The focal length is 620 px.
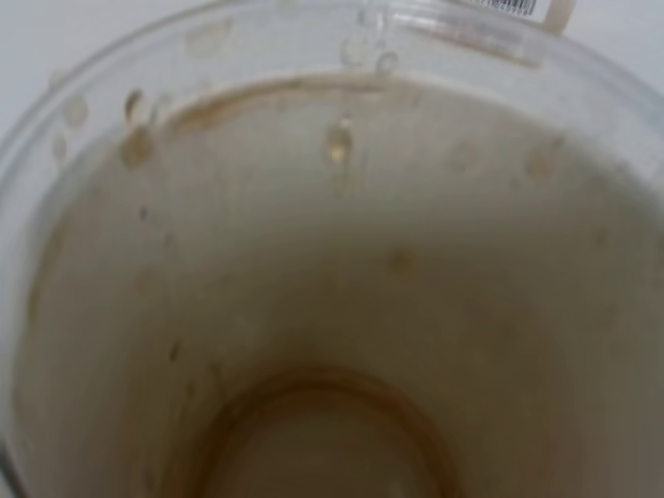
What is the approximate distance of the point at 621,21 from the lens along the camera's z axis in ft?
0.91

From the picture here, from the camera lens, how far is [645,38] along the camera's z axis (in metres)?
0.27

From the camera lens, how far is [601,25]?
27.3 cm
